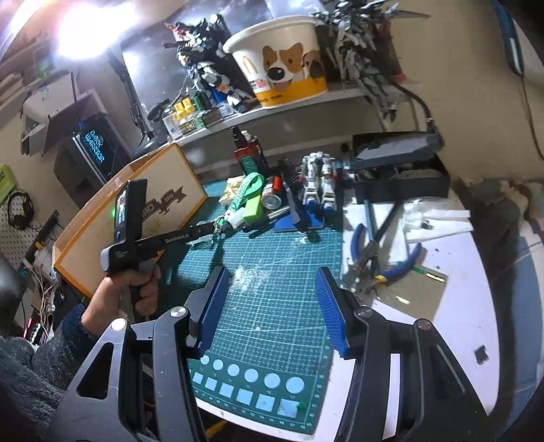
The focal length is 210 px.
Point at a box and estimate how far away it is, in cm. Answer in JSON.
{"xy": [176, 194], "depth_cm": 40.1}
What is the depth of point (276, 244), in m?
0.292
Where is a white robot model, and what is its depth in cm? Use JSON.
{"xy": [318, 166], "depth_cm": 33.3}
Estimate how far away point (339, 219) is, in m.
0.280
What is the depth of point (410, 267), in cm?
18.9
